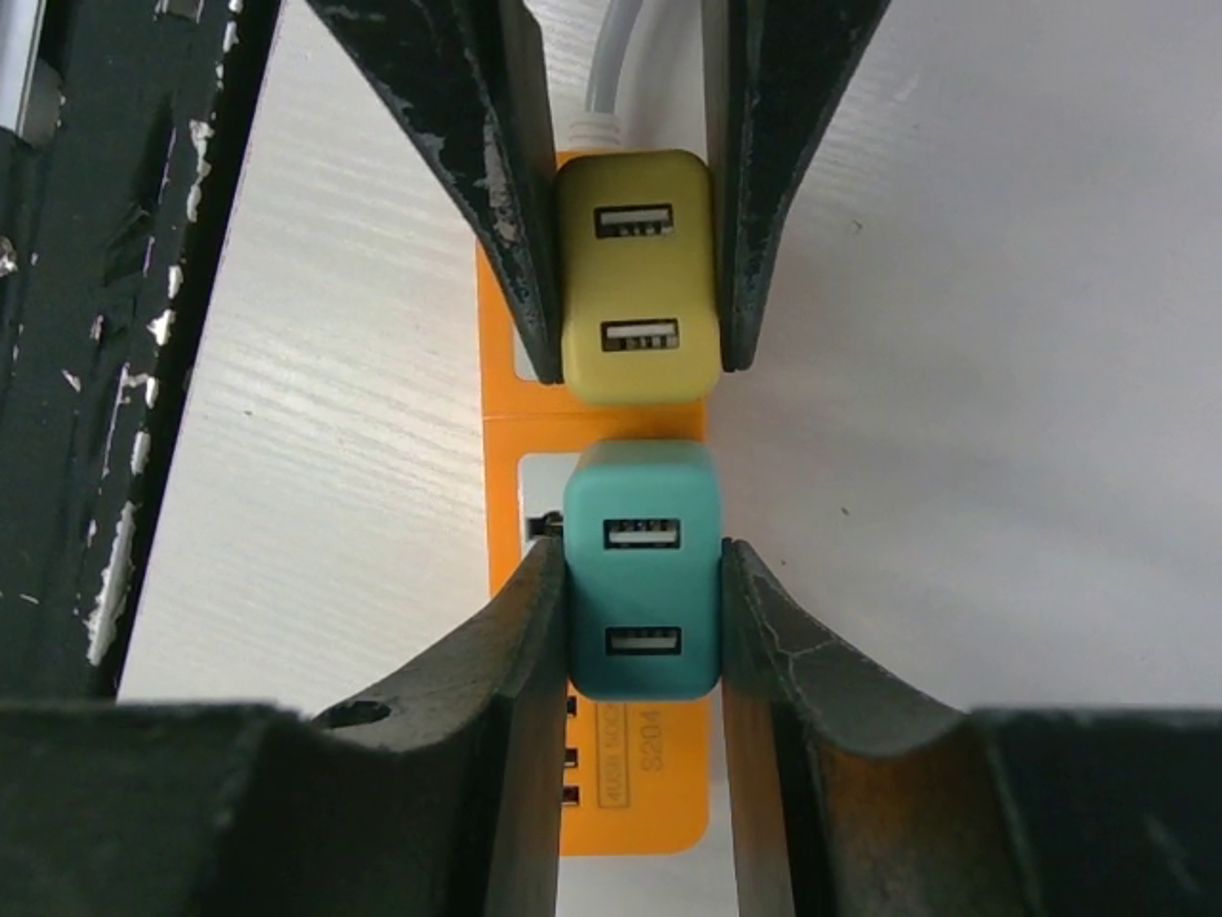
The yellow plug at (632, 195) — how wide is it in reality in meters? Tell me briefly. Just about 0.023m.
The yellow plug at (632, 195) is how far from the camera in meters? Tell me briefly. 0.128m from the camera.
longest dimension the yellow plug at (632, 195)
In meters, please. Tell me briefly. Approximately 0.039m.
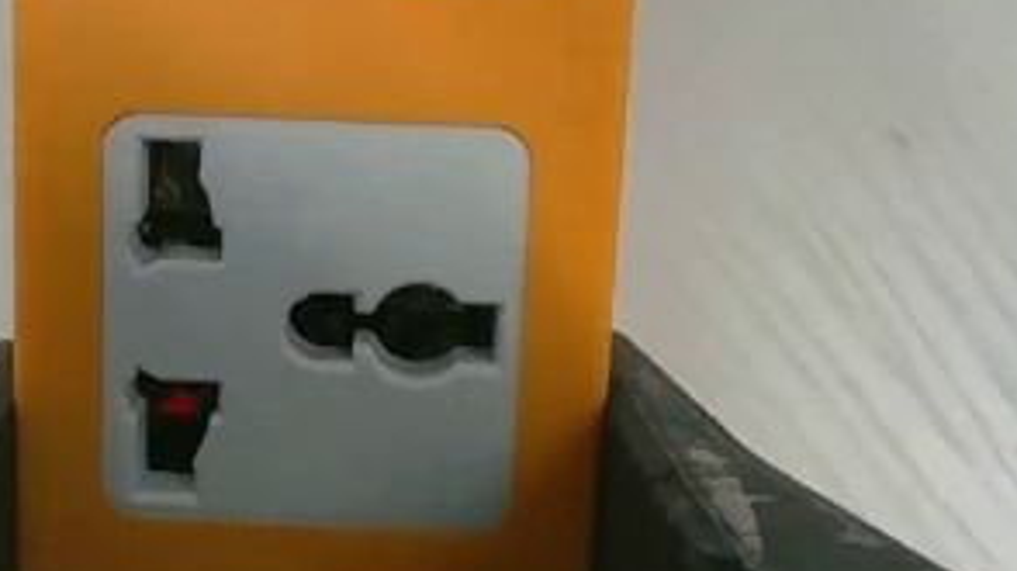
The socket at (313, 243) — how wide is it in reality in meters? Tell me briefly. Just about 0.033m.
The socket at (313, 243) is how far from the camera in meters? Tell me briefly. 0.118m from the camera.
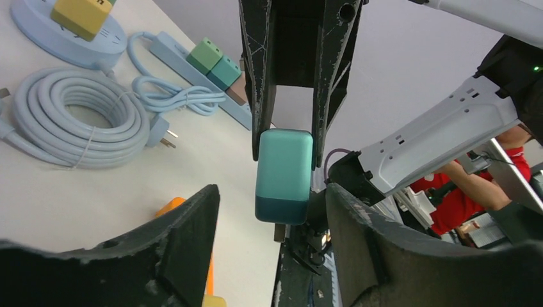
The teal plug at (285, 153) — how wide is it in reality in meters? Tell me briefly. Just about 0.026m.
The yellow plug at (80, 15) is how far from the camera in meters? Tell me briefly. 0.288m from the camera.
